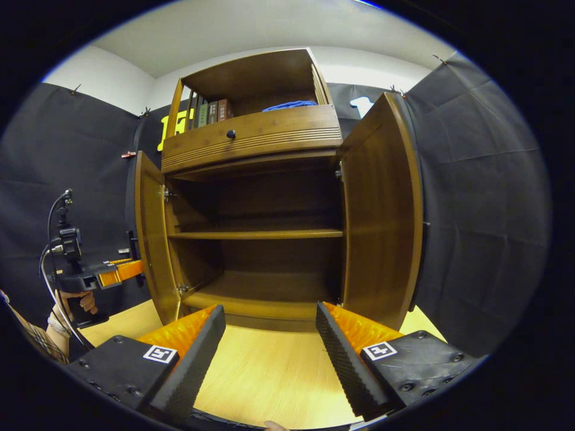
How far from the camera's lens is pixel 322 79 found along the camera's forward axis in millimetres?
452

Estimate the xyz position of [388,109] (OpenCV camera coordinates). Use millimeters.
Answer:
(116, -133, 161)

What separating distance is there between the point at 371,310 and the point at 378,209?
0.589 ft

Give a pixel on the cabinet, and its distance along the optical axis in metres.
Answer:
(254, 198), 0.831 metres

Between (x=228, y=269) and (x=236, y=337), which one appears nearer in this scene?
(x=236, y=337)

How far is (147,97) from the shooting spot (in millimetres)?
1196

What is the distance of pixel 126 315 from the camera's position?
1.626 ft

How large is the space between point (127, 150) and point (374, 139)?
139.6 cm

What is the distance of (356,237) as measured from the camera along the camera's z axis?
14.21 inches

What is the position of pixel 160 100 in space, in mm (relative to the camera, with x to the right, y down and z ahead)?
(-1180, -1298, 1221)

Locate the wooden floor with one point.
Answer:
[266, 377]

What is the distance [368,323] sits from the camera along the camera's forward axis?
9.6 cm

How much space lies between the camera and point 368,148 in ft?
0.826

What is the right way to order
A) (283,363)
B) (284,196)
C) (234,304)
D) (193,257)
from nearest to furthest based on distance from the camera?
(283,363) < (234,304) < (193,257) < (284,196)

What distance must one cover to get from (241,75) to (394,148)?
34.05 inches

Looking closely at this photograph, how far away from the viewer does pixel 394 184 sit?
19.5 centimetres

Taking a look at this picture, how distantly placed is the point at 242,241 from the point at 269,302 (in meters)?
0.379

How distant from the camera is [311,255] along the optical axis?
2.801ft

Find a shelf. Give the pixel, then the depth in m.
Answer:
(256, 234), 0.501 m
